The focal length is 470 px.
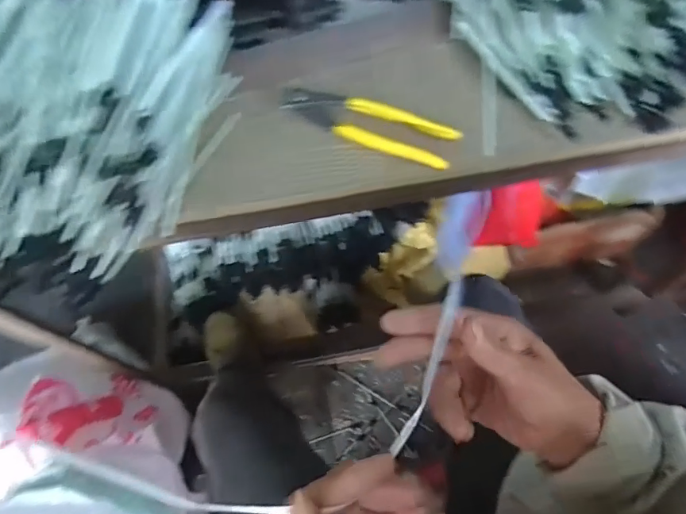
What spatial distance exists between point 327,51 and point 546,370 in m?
0.380

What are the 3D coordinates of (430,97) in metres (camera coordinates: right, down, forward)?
(0.088, -0.160, 0.468)

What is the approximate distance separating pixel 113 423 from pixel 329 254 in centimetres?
50.2

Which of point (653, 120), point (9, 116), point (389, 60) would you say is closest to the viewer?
point (9, 116)

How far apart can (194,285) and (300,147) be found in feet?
2.344

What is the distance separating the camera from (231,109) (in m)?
0.464

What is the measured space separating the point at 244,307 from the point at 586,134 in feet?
2.707

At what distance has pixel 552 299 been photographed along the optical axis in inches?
47.47

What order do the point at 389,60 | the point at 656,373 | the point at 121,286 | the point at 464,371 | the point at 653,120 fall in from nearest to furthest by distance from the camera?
the point at 464,371 → the point at 653,120 → the point at 389,60 → the point at 656,373 → the point at 121,286

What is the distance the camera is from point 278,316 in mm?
1092

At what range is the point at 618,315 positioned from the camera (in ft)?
3.688

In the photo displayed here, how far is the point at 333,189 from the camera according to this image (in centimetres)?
43.1

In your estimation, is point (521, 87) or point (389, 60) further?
point (389, 60)

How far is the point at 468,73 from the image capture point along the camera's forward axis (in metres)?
0.462

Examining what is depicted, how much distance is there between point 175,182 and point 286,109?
0.128m

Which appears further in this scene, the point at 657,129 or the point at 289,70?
the point at 289,70

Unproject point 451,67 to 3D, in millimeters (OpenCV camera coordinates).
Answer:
(109, -190, 469)

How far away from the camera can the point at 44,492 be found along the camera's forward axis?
623 mm

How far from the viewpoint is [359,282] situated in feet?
3.432

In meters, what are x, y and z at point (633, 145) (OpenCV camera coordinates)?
(0.271, -0.104, 0.431)

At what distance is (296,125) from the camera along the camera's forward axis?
1.460 ft

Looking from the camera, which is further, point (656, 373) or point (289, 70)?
point (656, 373)

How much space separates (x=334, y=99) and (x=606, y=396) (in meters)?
0.331
